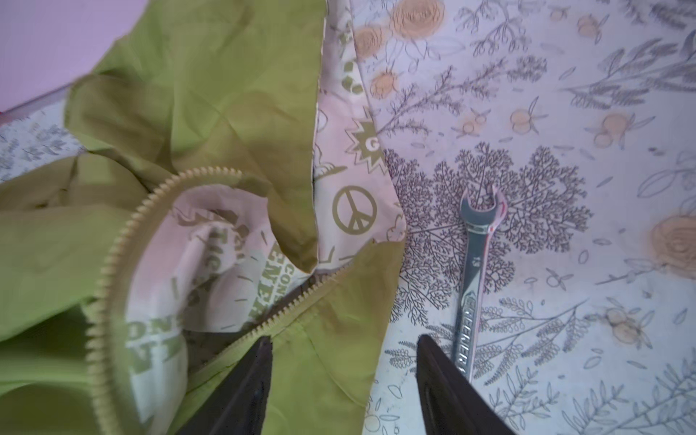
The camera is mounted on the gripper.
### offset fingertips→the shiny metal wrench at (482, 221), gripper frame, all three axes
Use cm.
The fingertips need to go 8.5 centimetres to the right, 1.7 centimetres up and 6.6 centimetres forward.

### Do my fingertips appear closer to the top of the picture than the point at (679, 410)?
Yes.

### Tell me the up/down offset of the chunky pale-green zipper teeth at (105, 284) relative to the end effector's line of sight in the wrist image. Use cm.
Nudge it 2.9 centimetres up.

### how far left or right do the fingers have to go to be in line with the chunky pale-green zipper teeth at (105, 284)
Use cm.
From here, 8.1 centimetres to the left.

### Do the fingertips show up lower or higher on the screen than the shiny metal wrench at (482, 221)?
The fingertips are lower in the image.

